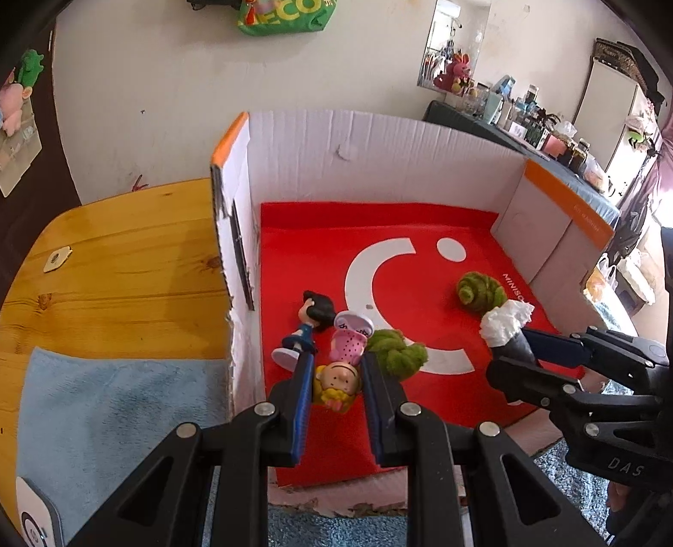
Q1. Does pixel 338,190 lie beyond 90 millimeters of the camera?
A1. Yep.

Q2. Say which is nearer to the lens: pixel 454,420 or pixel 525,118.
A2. Pixel 454,420.

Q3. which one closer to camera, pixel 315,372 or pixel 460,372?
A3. Pixel 315,372.

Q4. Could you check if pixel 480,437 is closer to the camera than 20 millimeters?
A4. Nope.

